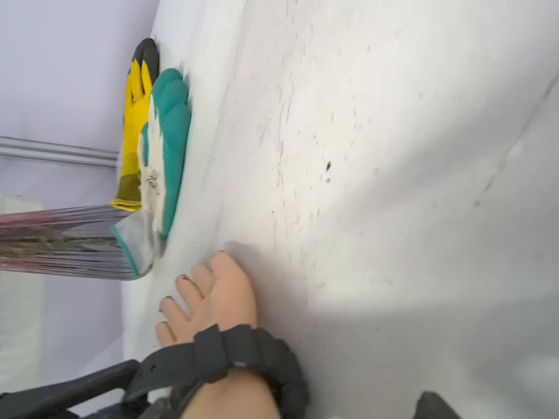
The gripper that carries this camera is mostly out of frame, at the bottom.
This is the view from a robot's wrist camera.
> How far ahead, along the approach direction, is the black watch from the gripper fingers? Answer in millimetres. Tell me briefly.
Close to 42 mm.
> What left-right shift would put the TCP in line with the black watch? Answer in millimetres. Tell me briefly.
About 50 mm to the left.
